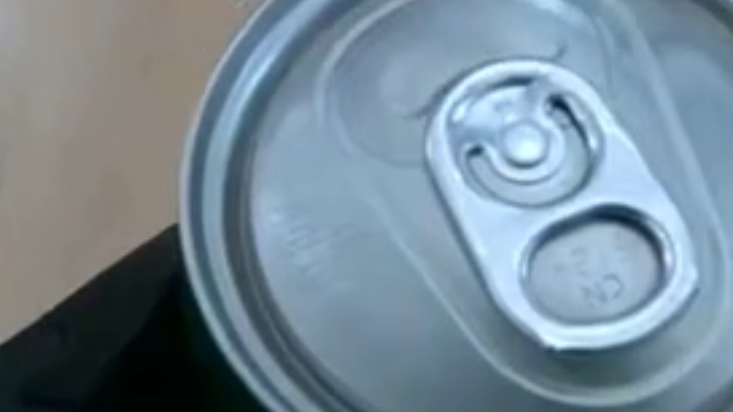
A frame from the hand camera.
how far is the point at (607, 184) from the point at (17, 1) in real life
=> approximately 38.0 cm
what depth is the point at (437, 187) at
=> approximately 7.6 cm
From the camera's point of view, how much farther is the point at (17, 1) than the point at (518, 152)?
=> approximately 32.2 cm
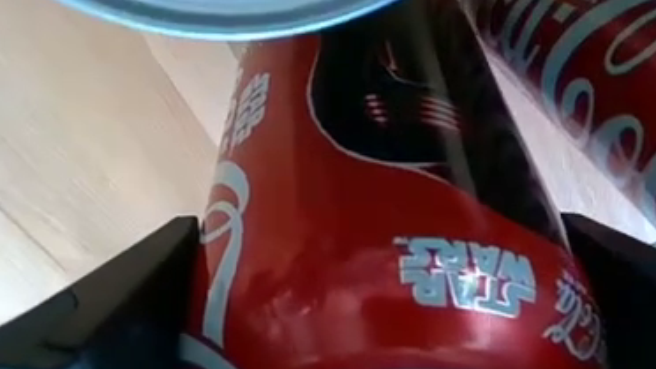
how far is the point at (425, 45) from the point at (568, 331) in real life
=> approximately 5.4 cm
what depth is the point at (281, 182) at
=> approximately 8.3 cm
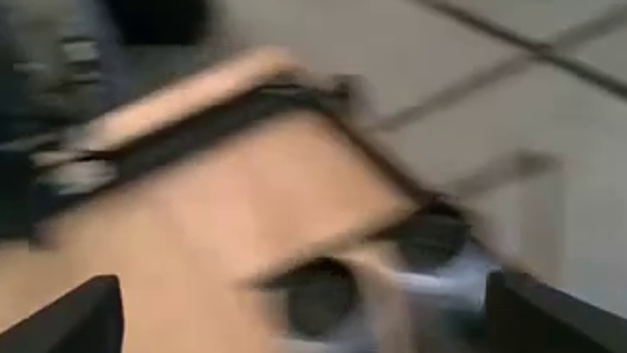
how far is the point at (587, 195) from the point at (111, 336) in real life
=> approximately 188.2 cm
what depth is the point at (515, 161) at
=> approximately 197.8 cm
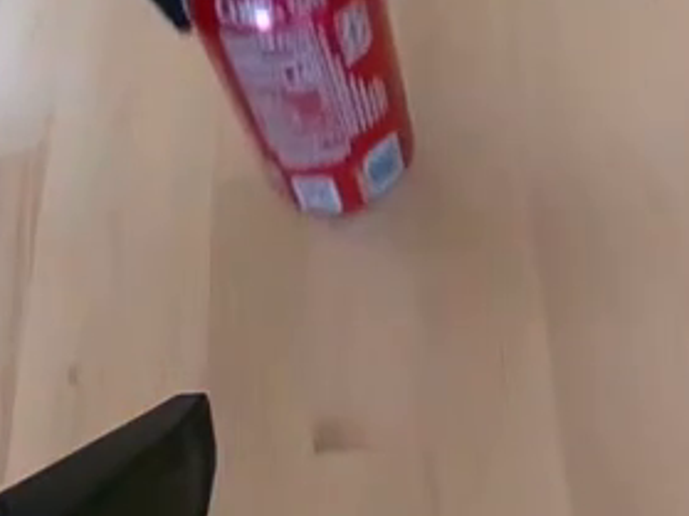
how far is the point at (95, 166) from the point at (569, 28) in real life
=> approximately 23.5 cm
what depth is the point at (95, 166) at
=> approximately 41.0 cm
